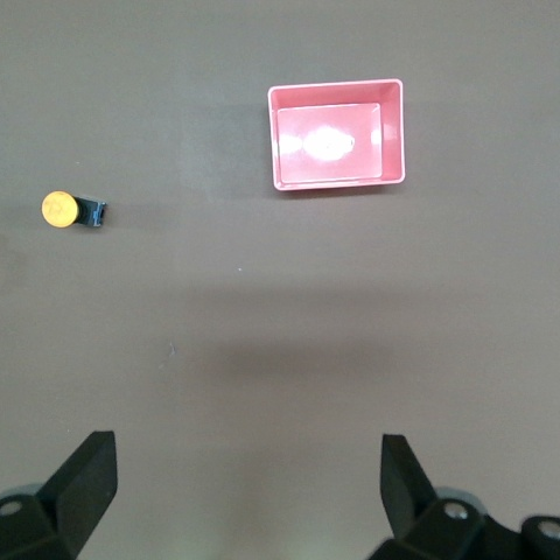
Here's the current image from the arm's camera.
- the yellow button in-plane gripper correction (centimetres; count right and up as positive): [-22.8, +10.2]
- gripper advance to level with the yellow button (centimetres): 33.7
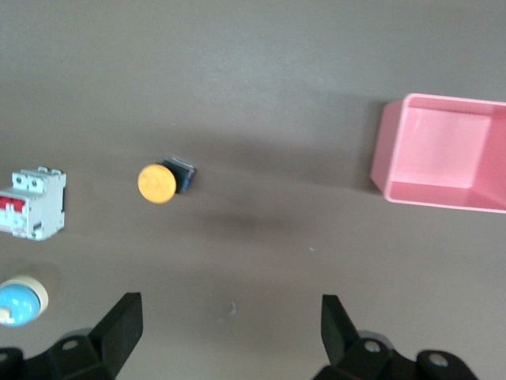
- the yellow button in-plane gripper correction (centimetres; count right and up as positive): [-8.6, +5.2]
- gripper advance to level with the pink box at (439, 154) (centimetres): 21.8
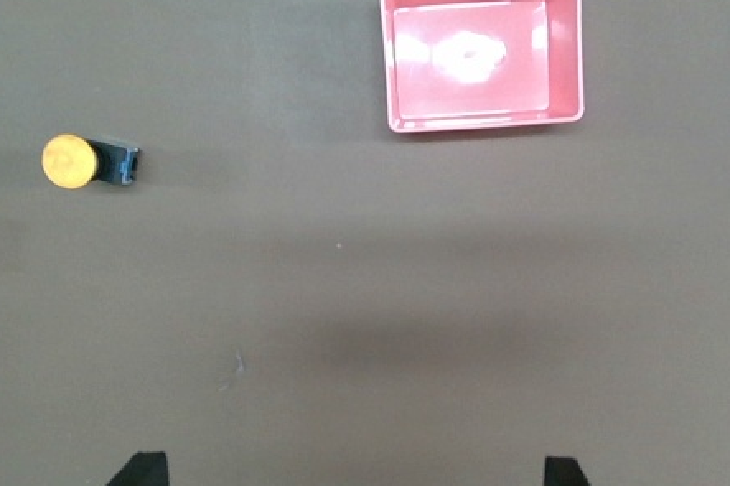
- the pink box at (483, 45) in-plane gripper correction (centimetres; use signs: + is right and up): [+7.9, +17.8]
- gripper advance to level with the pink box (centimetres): 38.3
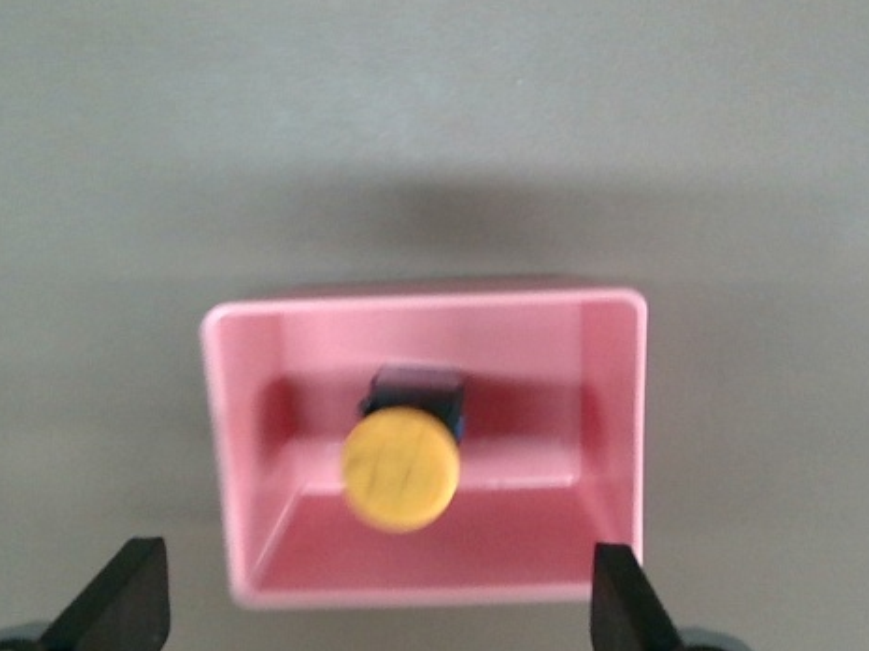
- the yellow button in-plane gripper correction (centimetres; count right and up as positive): [+0.1, +0.2]
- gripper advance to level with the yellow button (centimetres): 6.8
